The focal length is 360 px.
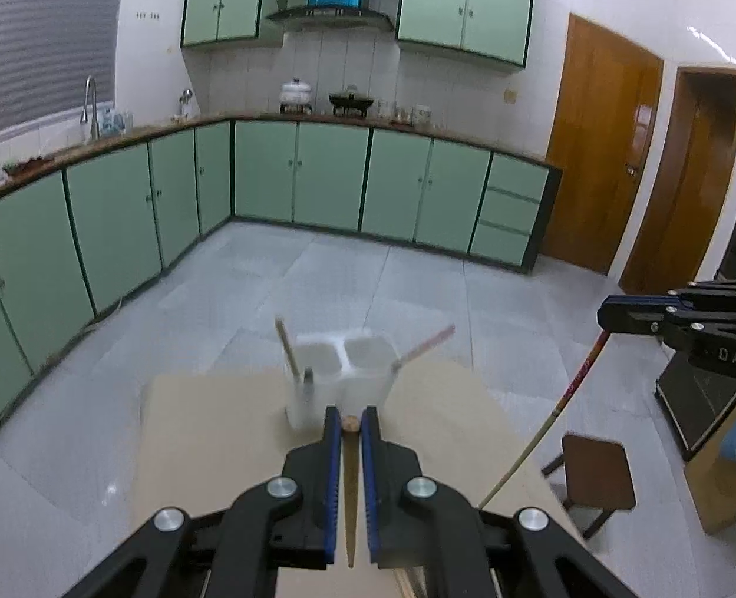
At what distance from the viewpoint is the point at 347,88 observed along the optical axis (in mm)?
2186

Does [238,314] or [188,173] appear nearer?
[238,314]

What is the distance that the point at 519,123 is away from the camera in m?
2.301

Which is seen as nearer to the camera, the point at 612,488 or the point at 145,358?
the point at 612,488

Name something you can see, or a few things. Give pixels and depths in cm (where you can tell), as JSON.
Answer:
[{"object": "tan tabletop", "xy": [207, 446], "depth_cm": 44.1}, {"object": "stick", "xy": [571, 392]}, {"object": "plain wooden chopstick", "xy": [351, 505]}, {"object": "small brown stool", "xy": [598, 472], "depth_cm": 78.0}, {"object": "white two-compartment holder", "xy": [342, 375], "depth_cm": 43.7}]

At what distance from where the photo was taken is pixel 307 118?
6.825 feet

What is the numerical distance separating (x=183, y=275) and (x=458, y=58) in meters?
2.251

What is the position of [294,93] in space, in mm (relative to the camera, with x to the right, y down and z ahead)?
(-474, -1414, 2158)

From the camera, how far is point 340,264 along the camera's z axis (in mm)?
2087

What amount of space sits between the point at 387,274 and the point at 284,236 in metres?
0.772

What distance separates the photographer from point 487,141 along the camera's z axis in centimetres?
223.4

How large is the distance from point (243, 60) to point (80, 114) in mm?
1473

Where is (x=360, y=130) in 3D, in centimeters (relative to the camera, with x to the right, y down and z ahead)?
(-3.7, -103.4, 205.5)

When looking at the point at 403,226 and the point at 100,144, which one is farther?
the point at 403,226

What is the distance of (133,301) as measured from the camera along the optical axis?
5.051 feet

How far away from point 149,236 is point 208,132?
0.778m

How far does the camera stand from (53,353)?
1063mm

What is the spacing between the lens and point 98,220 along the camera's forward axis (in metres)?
1.215
